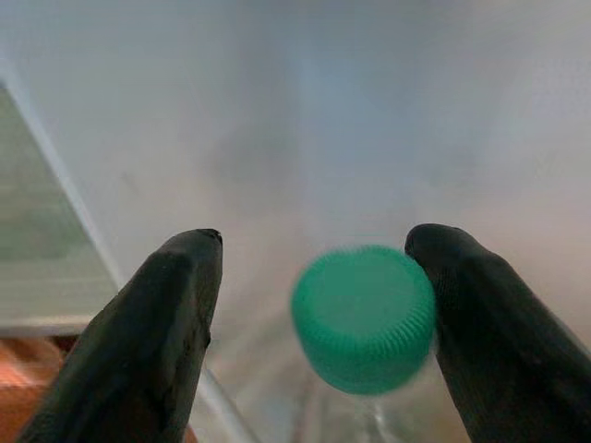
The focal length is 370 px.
1. Find the true width of the green ribbed bottle cap near (362, 317). Give it in cm.
~3 cm.
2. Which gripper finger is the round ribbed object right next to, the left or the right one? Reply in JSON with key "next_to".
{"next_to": "right gripper finger"}
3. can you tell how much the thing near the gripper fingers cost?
No, the photo doesn't show its price.
4. i need the depth for the green ribbed bottle cap near (362, 317)
Give it in cm.
~8 cm.
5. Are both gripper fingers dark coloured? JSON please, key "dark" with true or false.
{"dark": true}
